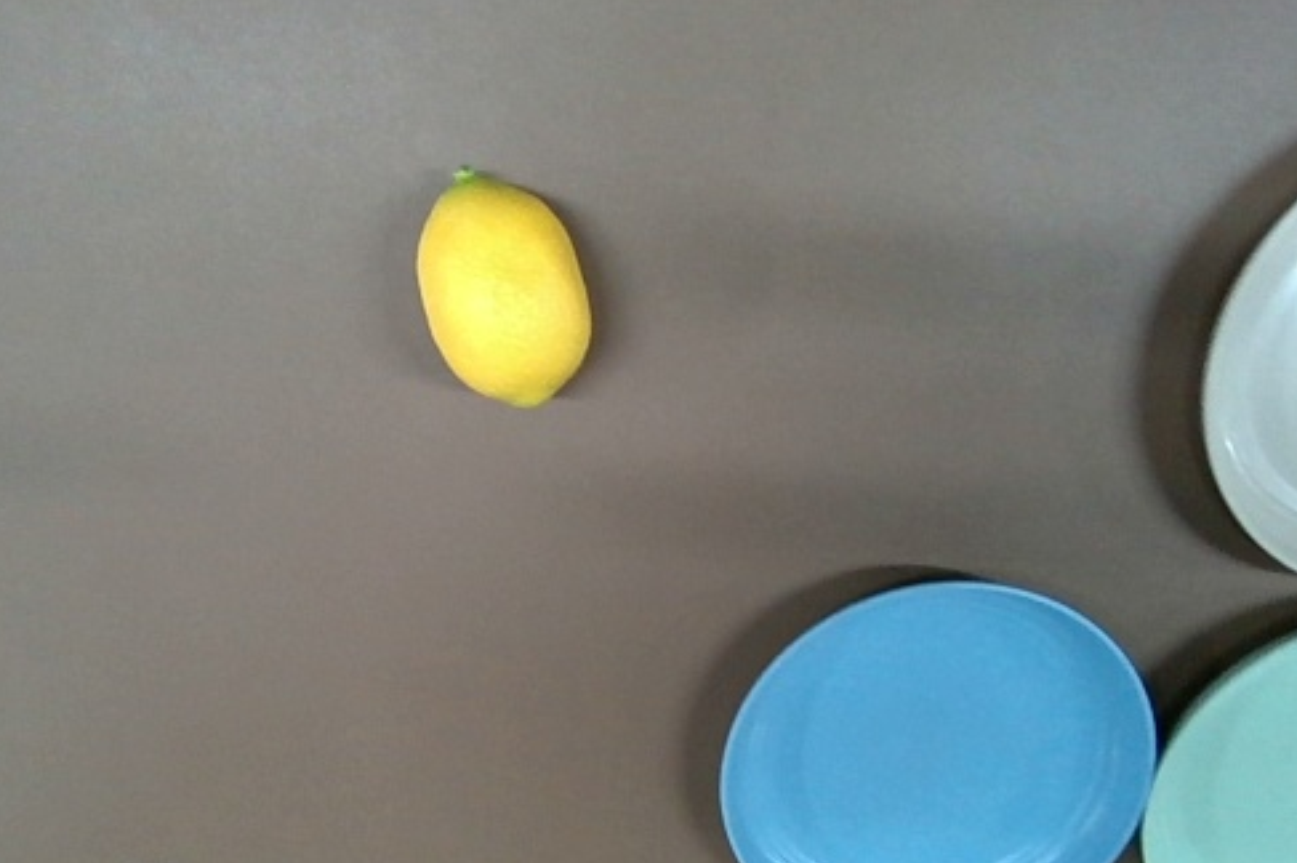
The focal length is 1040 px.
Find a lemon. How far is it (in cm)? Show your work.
Location: (504, 299)
Edge pixels: (468, 170), (534, 403)
Size in the image = sqrt((534 - 468)^2 + (403 - 170)^2) = 242 px
True size: about 9.5 cm
Distance = focal length * true size / size in the image = 1040 * 9.5 / 242 = 40.8 cm
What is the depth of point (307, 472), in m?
0.466
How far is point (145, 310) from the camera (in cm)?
44.5
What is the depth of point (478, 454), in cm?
46.1
